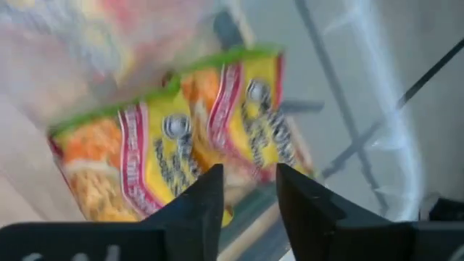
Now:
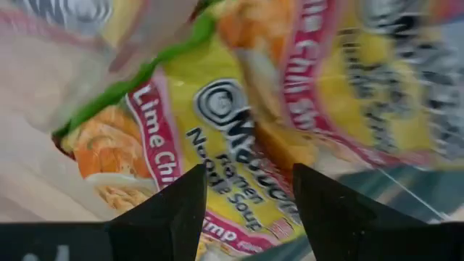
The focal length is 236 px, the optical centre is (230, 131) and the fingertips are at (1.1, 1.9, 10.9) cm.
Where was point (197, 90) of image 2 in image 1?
[166, 117]
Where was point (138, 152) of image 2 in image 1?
[116, 150]
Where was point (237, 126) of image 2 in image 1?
[185, 142]
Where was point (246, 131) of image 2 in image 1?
[189, 146]
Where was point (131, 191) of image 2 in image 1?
[102, 178]
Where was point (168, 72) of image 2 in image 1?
[149, 105]
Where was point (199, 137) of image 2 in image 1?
[160, 146]
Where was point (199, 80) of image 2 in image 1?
[167, 112]
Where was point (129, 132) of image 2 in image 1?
[113, 136]
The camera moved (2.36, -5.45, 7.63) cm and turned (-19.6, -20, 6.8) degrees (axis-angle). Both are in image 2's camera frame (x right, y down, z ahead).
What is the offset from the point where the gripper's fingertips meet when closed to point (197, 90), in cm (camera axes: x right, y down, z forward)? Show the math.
In image 1: (166, 117)
Lens distortion: small
Corrected for the turn = (166, 117) rotated by (19.6, 20, -6.8) degrees = (243, 36)
Disparity in y = 36 - 90 = -54 px
Pixels from centre = 36 - 131 = -95 px
Depth = (focal length · move down - pixels from centre · move ahead) / disparity = (236 · (-5.45) - (-95) · 7.63) / (-54) = (-1286.2 - (-724.85)) / (-54) = -561.35 / (-54) = 10.4 cm
Right of the camera = (x - centre x) · depth / focal length = (197 - 230) · 10.4 / 236 = -1.5 cm
Down from the camera = (y - centre y) · depth / focal length = (90 - 131) · 10.4 / 236 = -1.8 cm
From the fingertips = (right, down, depth) - fingertips = (-1.5, -1.8, 10.4) - (1.1, 1.9, 10.9) = (-2.6, -3.7, -0.5) cm
Between the fingers? no
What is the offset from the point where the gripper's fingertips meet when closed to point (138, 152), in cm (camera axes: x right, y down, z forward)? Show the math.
In image 1: (116, 150)
Lens distortion: small
Corrected for the turn = (116, 150) rotated by (19.6, 20, -6.8) degrees = (203, 77)
Disparity in y = 77 - 152 = -75 px
Pixels from centre = 77 - 131 = -54 px
Depth = (focal length · move down - pixels from centre · move ahead) / disparity = (236 · (-5.45) - (-54) · 7.63) / (-75) = (-1286.2 - (-412.02)) / (-75) = -874.18 / (-75) = 11.7 cm
Right of the camera = (x - centre x) · depth / focal length = (138 - 230) · 11.7 / 236 = -4.6 cm
Down from the camera = (y - centre y) · depth / focal length = (152 - 131) · 11.7 / 236 = 1.0 cm
From the fingertips = (right, down, depth) - fingertips = (-4.6, 1.0, 11.7) - (1.1, 1.9, 10.9) = (-5.7, -0.9, 0.8) cm
Between the fingers? no
